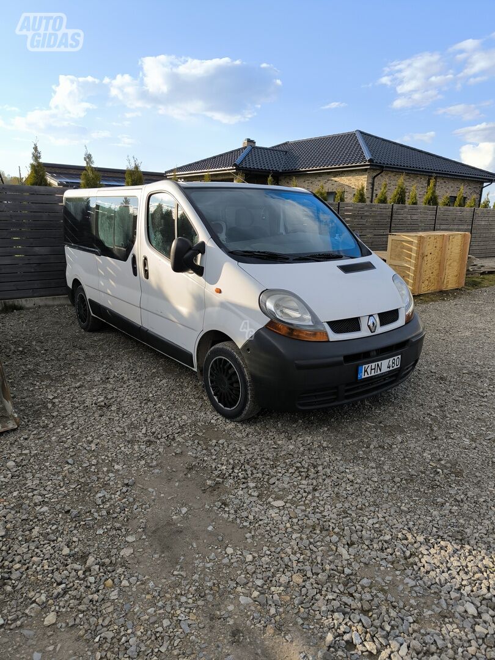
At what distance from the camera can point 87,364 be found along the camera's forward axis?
5176 mm

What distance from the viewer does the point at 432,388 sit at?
4.54 metres

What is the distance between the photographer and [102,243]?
5.41m

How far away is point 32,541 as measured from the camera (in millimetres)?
2443

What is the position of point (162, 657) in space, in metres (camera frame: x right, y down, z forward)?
(-0.35, 1.35, 1.82)

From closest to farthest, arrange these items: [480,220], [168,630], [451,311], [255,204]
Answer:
[168,630]
[255,204]
[451,311]
[480,220]

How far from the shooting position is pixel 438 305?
883cm

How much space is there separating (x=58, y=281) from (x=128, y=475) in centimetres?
610

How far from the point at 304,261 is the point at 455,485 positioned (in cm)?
202

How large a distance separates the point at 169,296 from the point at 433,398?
9.01 feet

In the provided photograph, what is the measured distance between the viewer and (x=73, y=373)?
4898mm

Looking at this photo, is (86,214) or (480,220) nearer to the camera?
(86,214)

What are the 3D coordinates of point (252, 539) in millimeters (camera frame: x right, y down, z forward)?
(29, 1178, 2482)

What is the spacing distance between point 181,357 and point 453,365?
10.7 feet

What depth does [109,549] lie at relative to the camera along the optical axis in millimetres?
2398

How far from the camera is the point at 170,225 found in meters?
4.11

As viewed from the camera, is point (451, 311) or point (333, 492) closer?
point (333, 492)

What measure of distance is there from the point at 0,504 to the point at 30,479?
0.90 feet

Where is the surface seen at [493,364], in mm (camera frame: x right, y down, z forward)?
(2967, 417, 5320)

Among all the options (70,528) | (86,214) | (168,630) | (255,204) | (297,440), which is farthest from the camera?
(86,214)

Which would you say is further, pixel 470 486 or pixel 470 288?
pixel 470 288

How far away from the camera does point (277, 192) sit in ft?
15.0

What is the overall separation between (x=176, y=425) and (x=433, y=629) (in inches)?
92.2
